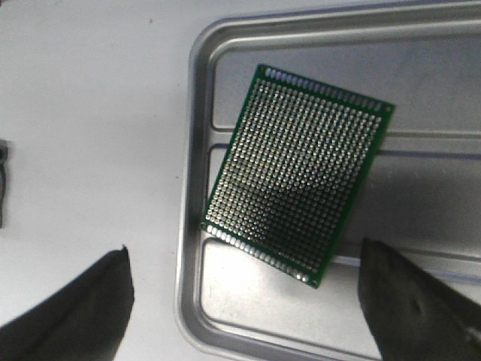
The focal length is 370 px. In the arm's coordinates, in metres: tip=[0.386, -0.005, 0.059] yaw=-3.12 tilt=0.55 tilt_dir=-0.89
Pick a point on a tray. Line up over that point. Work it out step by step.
Tray: pixel (413, 56)
Where the gripper would land: (285, 251)
Gap right in the picture ≈ 0.054 m
Gap up in the picture ≈ 0.077 m
Picture right, in the arm's axes = (cos(yaw), sin(yaw)) = (cos(-3.12), sin(-3.12)) = (-1.000, -0.022)
Picture up, in the arm's axes = (-sin(yaw), cos(yaw)) = (0.022, -1.000)
Move = gap right × picture right + gap up × picture up = 0.054 × (-1.000, -0.022) + 0.077 × (0.022, -1.000) = (-0.052, -0.078) m
New position = tip + move = (0.386, -0.005) + (-0.052, -0.078) = (0.334, -0.083) m
Distance to move = √((-0.052)² + (-0.078)²) = 0.094 m
Lined up to begin with (within 0.02 m)? 0.094 ≥ 0.02, so no
